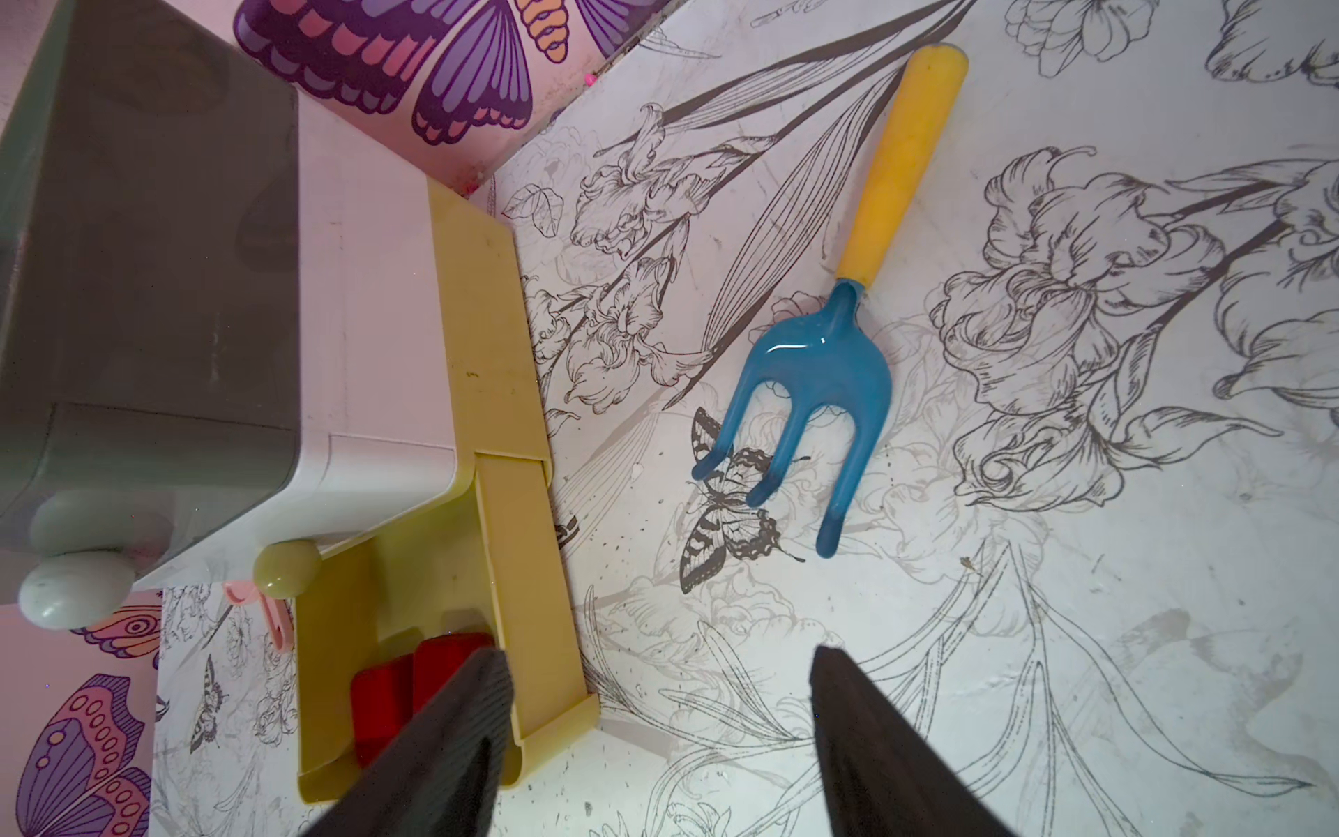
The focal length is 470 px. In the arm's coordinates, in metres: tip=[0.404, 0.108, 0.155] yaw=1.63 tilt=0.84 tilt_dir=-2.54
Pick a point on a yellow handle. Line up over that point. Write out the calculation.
Yellow handle: pixel (936, 68)
Where the gripper would land: (816, 593)
Error right in the picture ≈ 0.072 m
Error up in the picture ≈ 0.210 m
Picture right, in the arm's axes = (cos(yaw), sin(yaw)) = (cos(1.63), sin(1.63)) = (-0.059, 0.998)
Picture up, in the arm's axes = (-sin(yaw), cos(yaw)) = (-0.998, -0.059)
Move = error right * picture right + error up * picture up = 0.072 * (-0.059, 0.998) + 0.210 * (-0.998, -0.059) = (-0.214, 0.059) m
Goal = tip + move = (0.404, 0.108) + (-0.214, 0.059) = (0.190, 0.167) m
Distance to move = sqrt((-0.214)^2 + 0.059^2) = 0.222 m
Lined up already (within 0.02 m)? 0.222 >= 0.02, so no
